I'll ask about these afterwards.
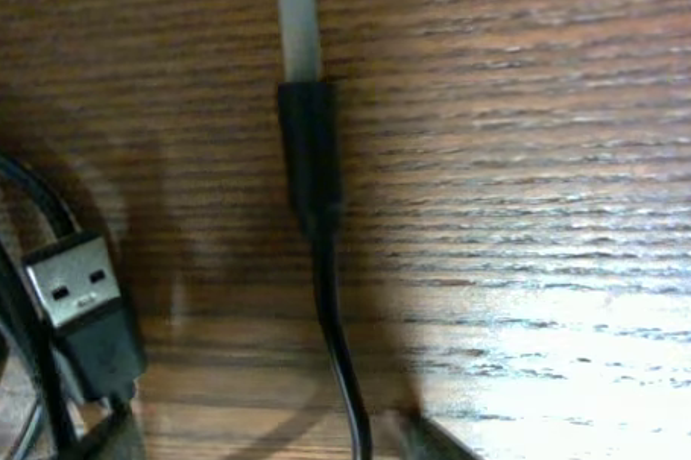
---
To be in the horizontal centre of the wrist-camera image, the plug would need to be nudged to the right.
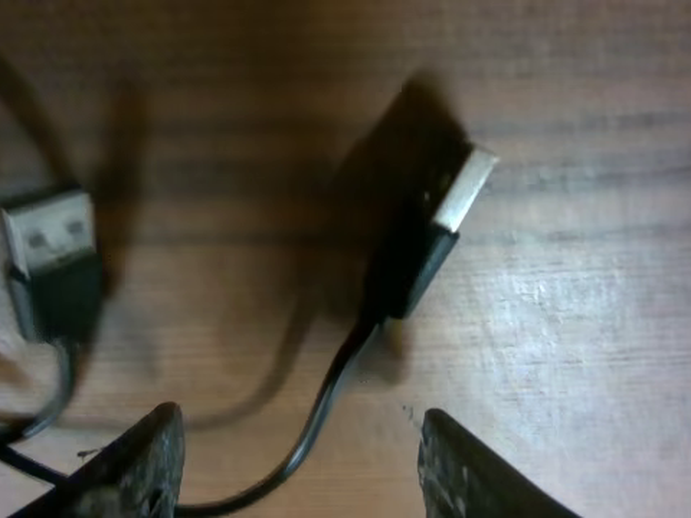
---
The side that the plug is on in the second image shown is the left.
